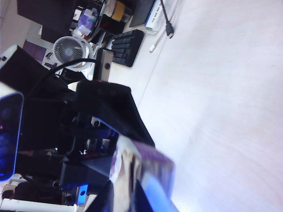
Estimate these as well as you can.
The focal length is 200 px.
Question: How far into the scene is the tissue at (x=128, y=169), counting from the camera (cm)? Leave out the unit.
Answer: 10.8

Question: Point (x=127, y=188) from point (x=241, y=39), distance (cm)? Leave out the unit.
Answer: 29.0

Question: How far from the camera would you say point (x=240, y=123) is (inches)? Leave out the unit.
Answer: 10.2

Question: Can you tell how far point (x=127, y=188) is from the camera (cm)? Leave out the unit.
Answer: 10.5

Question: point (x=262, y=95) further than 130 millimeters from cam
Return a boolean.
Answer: True

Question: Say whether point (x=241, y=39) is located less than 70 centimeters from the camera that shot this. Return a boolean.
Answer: True

